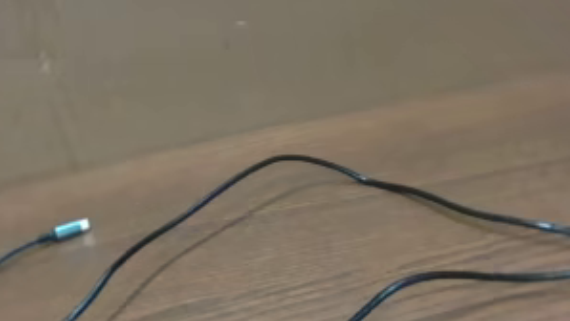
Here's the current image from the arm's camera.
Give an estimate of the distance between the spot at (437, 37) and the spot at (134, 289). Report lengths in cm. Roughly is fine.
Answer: 37cm
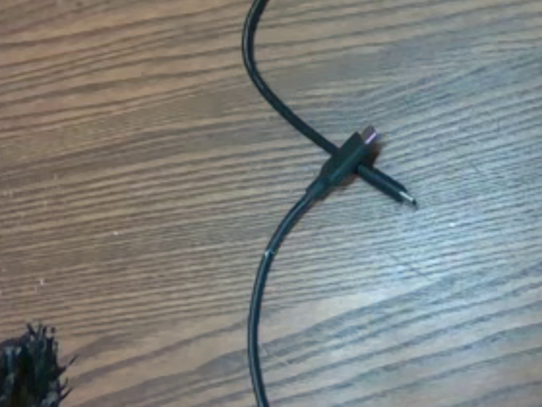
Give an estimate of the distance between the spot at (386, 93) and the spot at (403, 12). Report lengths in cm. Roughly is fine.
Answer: 4cm
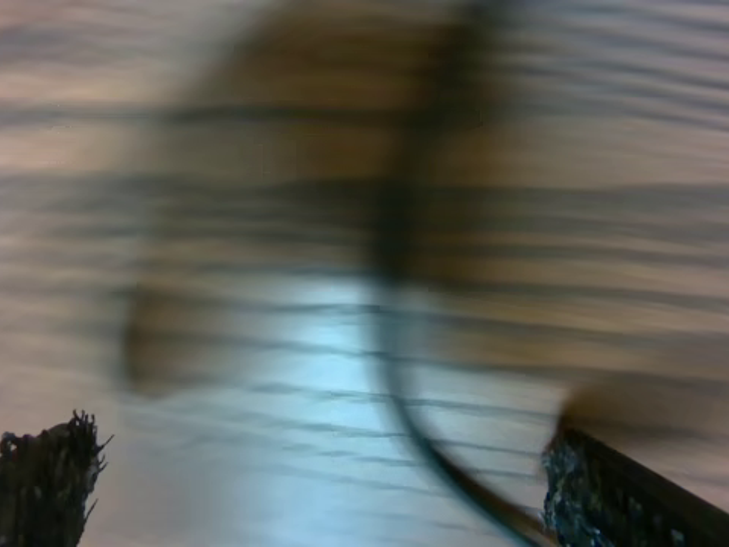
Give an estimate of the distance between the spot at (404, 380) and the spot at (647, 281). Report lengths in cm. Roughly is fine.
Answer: 5cm
